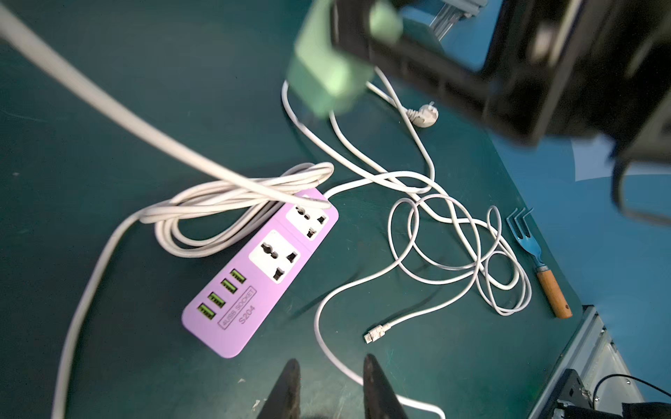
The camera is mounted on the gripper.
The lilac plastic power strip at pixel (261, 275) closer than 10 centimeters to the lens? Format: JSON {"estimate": false}
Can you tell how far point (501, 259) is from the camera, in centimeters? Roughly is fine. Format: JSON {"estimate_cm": 40}
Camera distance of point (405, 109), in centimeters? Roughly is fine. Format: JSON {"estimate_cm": 40}
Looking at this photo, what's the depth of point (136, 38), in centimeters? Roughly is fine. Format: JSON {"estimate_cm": 23}
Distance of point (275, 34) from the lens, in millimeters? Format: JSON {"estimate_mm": 318}
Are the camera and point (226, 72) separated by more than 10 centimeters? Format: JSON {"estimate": true}
